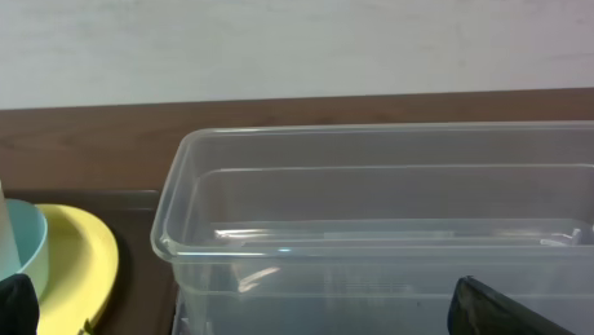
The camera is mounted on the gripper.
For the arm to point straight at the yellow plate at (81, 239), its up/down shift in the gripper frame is 13.4 centimeters down.
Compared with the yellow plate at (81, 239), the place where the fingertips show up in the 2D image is lower.
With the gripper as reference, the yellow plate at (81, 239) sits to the left.
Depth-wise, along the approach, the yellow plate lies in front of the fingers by 21.7 centimeters.
